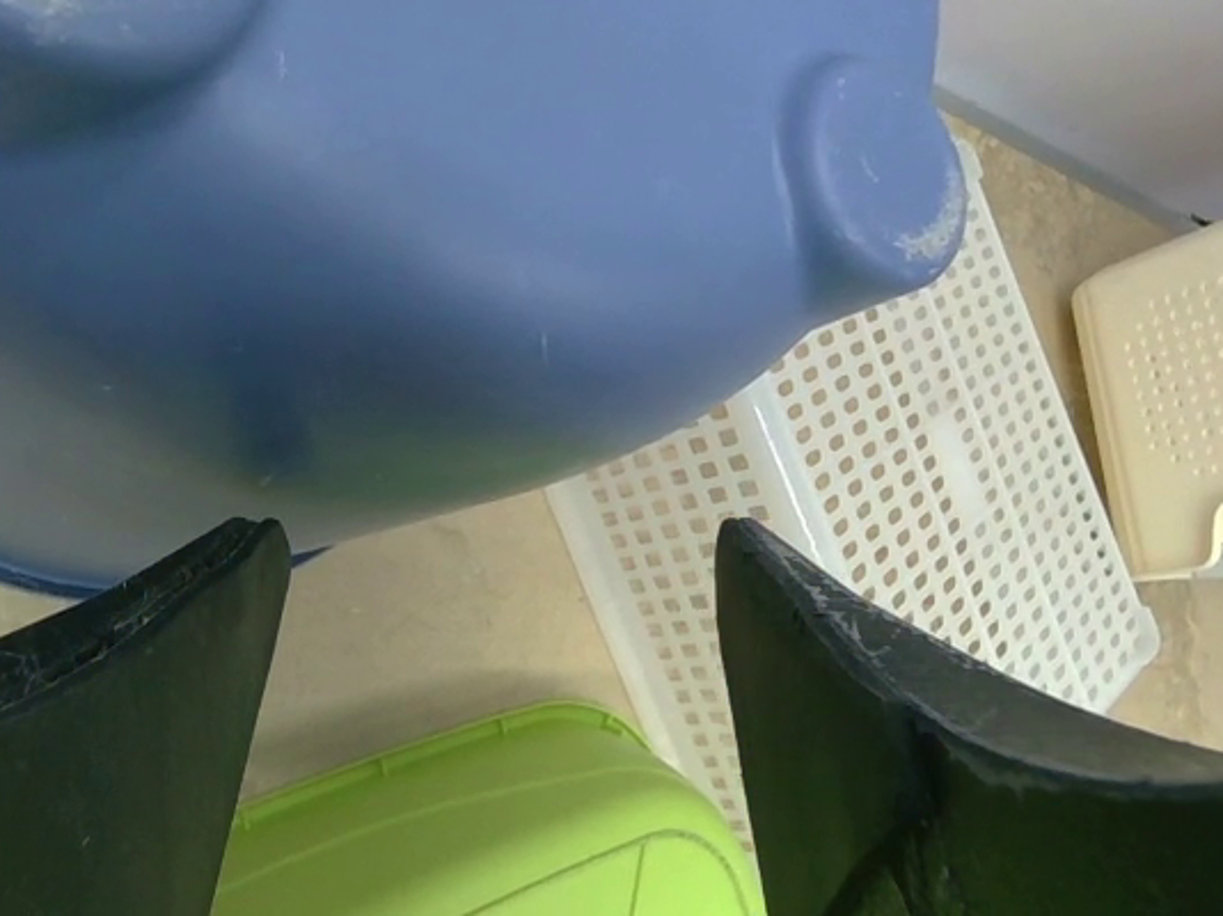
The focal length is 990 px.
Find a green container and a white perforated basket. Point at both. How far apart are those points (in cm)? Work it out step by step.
Green container: at (523, 818), depth ≈ 32.1 cm
White perforated basket: at (894, 447), depth ≈ 40.0 cm
Offset across the image ≈ 18.8 cm
Depth offset = 40.0 - 32.1 = 7.9 cm
Total distance = sqrt(offset across the image^2 + depth offset^2) = sqrt(18.8^2 + 7.9^2) = 20.4 cm
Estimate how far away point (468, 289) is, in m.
0.111
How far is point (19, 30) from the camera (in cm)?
8.7
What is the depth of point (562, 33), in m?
0.119
